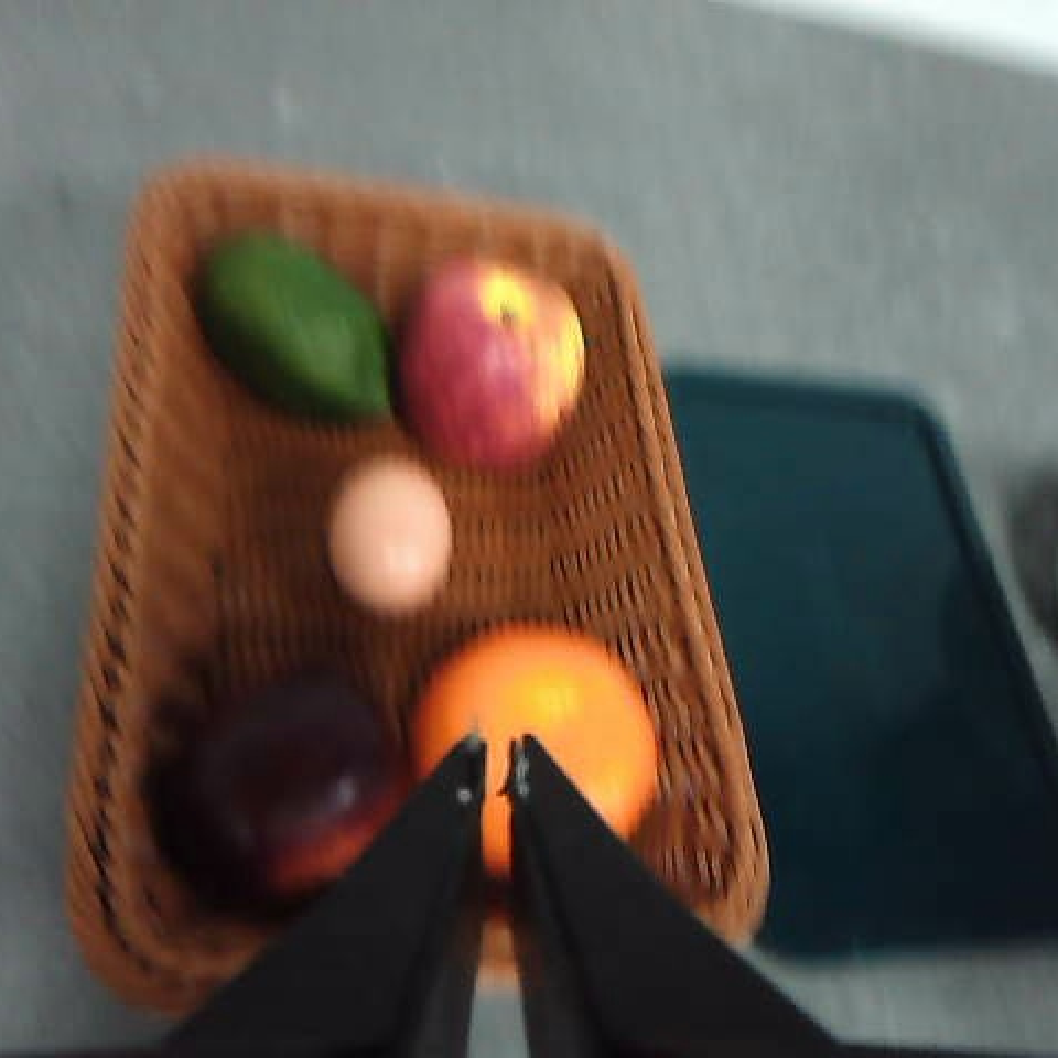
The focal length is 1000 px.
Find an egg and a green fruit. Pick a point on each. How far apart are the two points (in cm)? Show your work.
Egg: pixel (393, 527), depth ≈ 34.0 cm
Green fruit: pixel (289, 325), depth ≈ 35.6 cm
Difference across the image ≈ 8.2 cm
Depth difference = 35.6 − 34.0 = 1.6 cm
Total distance = √(difference across the image² + depth difference²) = √(8.2² + 1.6²) = 8.4 cm
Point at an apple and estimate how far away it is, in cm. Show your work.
Location: (494, 353)
Opposite edges: (475, 466), (508, 266)
Size in the image = √((508 − 475)² + (466 − 266)²) = 203 px
Actual size ≈ 7.7 cm
Distance from the camera = focal length × actual size / size in the image = 1000 × 7.7 / 203 = 37.9 cm
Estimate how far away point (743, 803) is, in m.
0.312
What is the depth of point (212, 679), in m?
0.336
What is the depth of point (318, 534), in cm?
37.4
